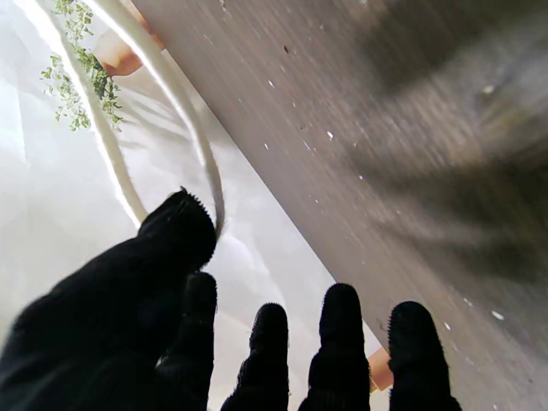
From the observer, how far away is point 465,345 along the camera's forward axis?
0.522 ft

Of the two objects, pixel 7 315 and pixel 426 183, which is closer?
pixel 426 183

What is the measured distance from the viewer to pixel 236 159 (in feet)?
1.68

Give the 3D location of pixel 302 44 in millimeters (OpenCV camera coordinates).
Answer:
(10, -55, 111)

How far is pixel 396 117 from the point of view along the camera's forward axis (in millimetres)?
90

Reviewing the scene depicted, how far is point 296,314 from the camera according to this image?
522 mm

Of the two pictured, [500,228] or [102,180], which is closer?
[500,228]

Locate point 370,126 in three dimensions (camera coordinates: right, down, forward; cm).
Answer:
(3.1, -2.6, 10.6)

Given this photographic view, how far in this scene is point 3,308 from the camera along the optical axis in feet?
1.54

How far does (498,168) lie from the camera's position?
2.69 inches

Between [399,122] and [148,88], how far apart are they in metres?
0.51

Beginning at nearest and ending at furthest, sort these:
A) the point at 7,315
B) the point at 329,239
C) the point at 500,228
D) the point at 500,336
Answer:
1. the point at 500,228
2. the point at 500,336
3. the point at 329,239
4. the point at 7,315

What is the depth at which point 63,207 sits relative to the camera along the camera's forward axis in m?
0.49

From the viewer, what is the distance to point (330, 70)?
105 millimetres

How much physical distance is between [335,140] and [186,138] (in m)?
0.41

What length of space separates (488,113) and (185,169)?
48.5 centimetres

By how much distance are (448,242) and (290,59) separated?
9.0 cm
